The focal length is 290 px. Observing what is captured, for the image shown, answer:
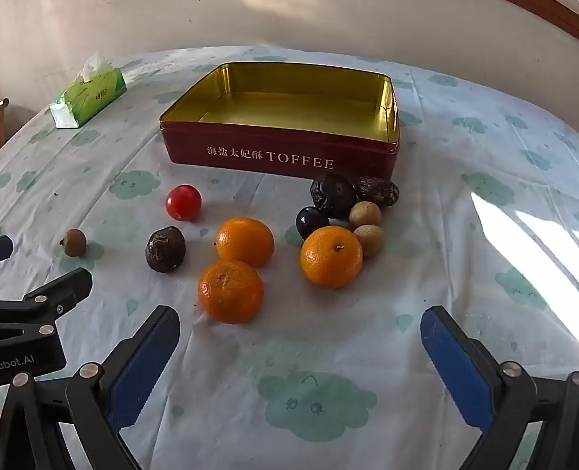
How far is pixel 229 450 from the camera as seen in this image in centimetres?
13.1

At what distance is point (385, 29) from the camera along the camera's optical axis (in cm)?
51.7

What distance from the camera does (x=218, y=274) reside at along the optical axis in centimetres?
17.1

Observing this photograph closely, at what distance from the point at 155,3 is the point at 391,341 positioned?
3.238ft

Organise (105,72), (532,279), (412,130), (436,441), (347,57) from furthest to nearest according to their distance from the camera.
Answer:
(347,57), (105,72), (412,130), (532,279), (436,441)

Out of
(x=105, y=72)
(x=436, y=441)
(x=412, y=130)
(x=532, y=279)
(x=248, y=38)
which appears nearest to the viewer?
(x=436, y=441)

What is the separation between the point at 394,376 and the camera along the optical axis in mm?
155

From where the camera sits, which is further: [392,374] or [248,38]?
[248,38]

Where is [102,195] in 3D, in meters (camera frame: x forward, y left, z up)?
(0.263, 0.204, 0.041)

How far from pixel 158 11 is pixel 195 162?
2.435ft

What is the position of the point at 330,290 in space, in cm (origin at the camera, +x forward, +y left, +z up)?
(19.5, -2.8, -3.9)

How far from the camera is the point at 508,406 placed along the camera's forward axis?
0.153 feet

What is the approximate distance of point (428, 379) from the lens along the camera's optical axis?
0.495 ft

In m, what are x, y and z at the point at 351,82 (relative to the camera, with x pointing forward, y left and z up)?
(0.338, -0.081, 0.202)

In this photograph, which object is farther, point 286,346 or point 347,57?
point 347,57

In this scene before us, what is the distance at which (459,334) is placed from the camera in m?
0.081

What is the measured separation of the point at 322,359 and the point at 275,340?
0.105 feet

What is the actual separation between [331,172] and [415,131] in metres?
0.155

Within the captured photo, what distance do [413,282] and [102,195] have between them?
0.311 m

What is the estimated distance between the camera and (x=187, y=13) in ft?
1.967

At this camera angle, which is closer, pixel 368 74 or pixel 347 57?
pixel 368 74

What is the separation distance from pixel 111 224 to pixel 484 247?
34.2 centimetres

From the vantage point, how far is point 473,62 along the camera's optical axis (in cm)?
49.1
